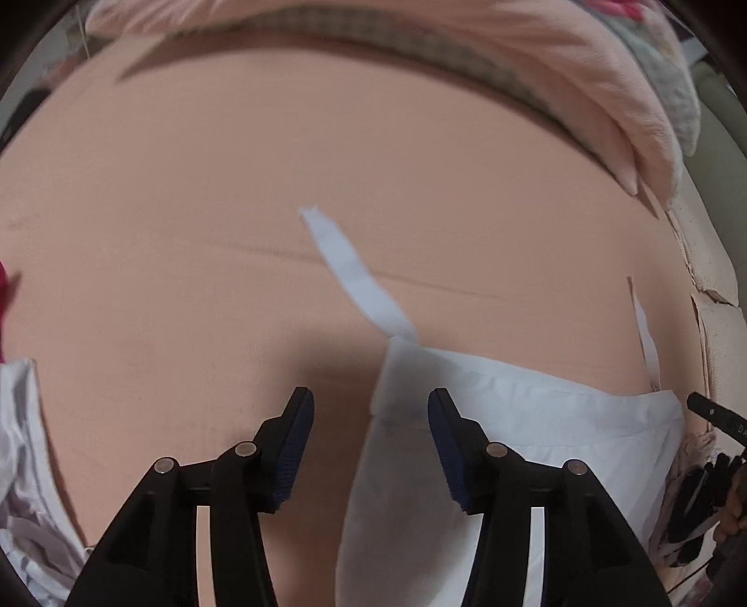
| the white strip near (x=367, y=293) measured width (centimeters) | 2.0 |
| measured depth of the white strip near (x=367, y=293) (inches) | 6.9 |
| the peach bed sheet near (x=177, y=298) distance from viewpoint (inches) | 6.2 |
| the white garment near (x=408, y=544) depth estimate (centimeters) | 13.4 |
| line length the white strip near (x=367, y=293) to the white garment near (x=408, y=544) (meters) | 0.159 |
